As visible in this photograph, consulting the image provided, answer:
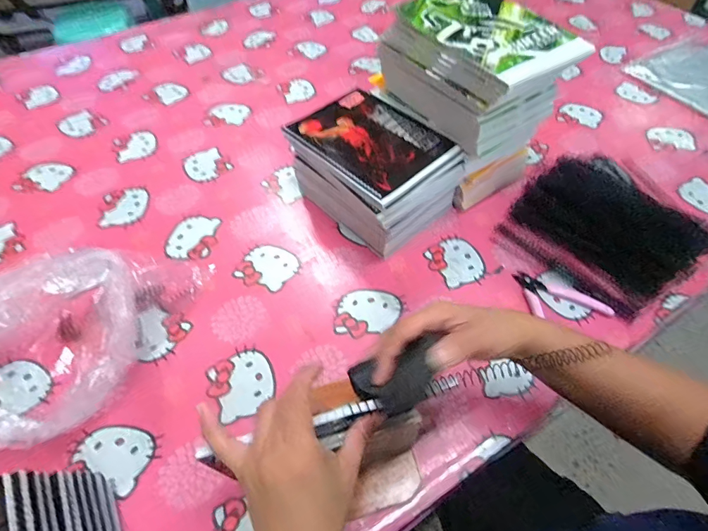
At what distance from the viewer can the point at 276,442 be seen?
263 mm

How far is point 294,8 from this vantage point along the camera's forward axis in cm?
106.0

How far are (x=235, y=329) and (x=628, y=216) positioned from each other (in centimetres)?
54.9

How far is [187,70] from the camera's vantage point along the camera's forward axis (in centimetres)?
89.3

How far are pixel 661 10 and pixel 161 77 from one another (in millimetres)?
1209

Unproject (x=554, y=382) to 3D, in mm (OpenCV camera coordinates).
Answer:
(175, 101, 333)

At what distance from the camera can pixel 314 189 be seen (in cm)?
60.3

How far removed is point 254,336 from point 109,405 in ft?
0.549

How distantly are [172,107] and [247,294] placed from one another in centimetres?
48.5

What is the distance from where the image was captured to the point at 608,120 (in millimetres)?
713

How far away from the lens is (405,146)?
1.727ft

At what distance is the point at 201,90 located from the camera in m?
0.840

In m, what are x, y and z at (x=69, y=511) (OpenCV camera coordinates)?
(-0.239, 0.208, 0.355)

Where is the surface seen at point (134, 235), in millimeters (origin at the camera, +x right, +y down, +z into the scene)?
(-322, -44, 616)

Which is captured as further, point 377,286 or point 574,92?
point 574,92

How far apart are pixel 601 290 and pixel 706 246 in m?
0.171

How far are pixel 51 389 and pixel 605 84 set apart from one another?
3.465 feet

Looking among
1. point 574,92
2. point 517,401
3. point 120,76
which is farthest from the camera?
point 120,76

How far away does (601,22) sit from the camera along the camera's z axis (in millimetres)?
995

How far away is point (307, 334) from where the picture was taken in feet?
1.662

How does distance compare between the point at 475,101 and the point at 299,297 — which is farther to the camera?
the point at 299,297

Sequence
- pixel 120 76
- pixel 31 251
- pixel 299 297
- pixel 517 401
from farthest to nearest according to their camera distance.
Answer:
pixel 120 76 > pixel 31 251 > pixel 299 297 > pixel 517 401

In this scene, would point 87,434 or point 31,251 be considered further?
point 31,251
